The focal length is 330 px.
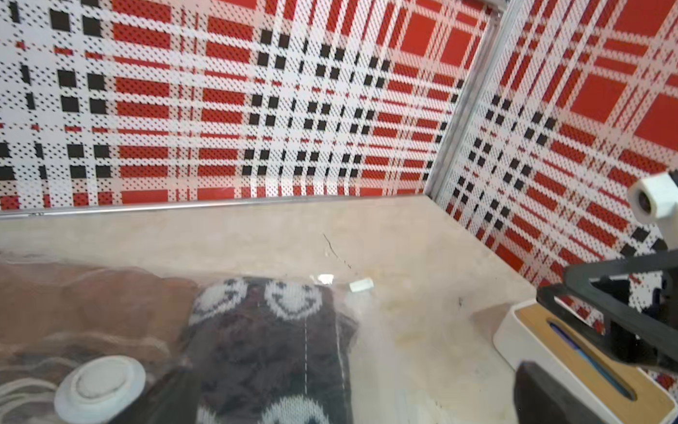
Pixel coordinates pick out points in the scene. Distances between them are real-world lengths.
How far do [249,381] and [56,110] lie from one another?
443 mm

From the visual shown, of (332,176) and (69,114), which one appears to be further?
(332,176)

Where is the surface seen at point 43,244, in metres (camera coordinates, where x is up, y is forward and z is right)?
(-0.037, 0.427, -0.370)

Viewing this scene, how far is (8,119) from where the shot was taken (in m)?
0.437

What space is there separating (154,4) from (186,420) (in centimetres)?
51.3

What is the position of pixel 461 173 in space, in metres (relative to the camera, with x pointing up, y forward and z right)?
(0.099, 0.861, 0.332)

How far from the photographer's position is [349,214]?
0.685 m

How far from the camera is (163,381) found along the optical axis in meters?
0.087

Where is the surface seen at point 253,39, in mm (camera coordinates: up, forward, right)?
(265, 527, -138)

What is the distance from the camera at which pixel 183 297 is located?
0.356 m

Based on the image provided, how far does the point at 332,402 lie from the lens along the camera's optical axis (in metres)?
0.290

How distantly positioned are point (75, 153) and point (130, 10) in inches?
8.46

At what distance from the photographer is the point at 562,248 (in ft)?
2.196

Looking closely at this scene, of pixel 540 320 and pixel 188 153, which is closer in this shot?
pixel 540 320

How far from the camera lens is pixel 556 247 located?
2.232 feet

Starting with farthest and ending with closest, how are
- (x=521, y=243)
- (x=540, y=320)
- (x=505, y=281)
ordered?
(x=521, y=243) → (x=505, y=281) → (x=540, y=320)

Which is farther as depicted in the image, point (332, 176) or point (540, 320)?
point (332, 176)

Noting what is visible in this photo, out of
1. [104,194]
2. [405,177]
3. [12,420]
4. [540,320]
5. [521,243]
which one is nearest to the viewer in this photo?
[12,420]

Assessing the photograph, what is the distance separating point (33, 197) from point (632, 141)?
0.986 metres

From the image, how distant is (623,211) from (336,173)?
0.566m

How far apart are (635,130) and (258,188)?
71.4 cm

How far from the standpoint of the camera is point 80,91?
45.7 centimetres

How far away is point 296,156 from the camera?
2.274 feet
